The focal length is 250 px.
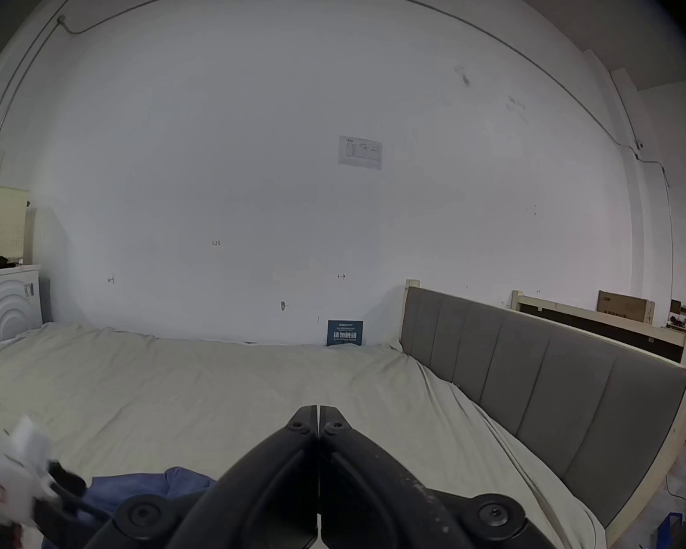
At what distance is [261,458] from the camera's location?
6.1 centimetres

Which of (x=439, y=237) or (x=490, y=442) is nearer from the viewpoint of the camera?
(x=490, y=442)

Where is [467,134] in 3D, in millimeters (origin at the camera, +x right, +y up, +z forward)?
(779, 885, 1319)

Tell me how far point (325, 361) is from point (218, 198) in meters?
0.895

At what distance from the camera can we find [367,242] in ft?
4.037

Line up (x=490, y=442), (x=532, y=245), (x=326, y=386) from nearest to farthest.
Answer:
(x=490, y=442) → (x=326, y=386) → (x=532, y=245)

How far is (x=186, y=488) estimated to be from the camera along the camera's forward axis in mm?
264

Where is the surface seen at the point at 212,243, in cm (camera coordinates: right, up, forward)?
(-61.4, 15.6, 108.8)

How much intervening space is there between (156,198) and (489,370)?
1.535 meters

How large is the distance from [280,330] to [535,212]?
1852 mm

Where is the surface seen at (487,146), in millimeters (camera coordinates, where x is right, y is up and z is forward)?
(936, 838, 1352)

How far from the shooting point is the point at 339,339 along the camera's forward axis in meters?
1.227

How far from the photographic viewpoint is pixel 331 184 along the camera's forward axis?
3.881 ft

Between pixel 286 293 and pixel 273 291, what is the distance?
6.0cm

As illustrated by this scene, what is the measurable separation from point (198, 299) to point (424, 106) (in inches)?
64.49

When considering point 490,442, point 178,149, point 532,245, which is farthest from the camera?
point 532,245

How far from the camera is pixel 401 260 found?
126.8 centimetres

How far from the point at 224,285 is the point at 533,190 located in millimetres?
2084

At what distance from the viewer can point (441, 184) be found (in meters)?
1.296

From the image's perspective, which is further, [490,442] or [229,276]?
[229,276]

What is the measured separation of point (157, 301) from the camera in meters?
1.040

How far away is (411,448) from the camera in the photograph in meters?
0.444

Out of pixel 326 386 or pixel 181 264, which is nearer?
pixel 326 386
